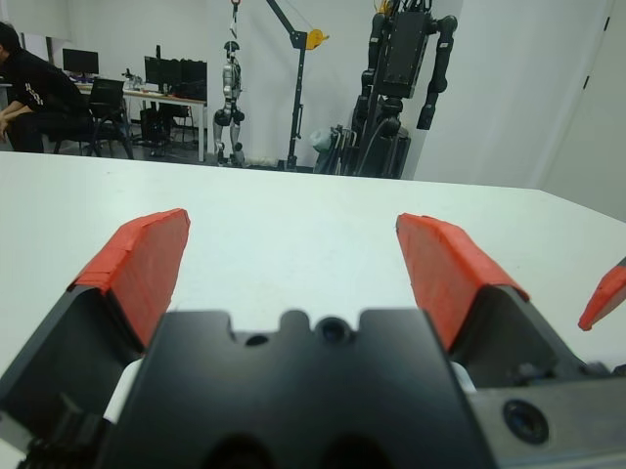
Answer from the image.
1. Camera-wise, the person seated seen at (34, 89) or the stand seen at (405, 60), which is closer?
the stand
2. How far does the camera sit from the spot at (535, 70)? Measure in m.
about 1.817 meters
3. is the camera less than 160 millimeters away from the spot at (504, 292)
yes
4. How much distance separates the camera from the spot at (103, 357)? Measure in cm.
about 7.9 centimeters
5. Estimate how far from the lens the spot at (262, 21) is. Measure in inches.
about 102.6 inches
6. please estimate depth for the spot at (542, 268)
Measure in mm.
about 342 millimeters
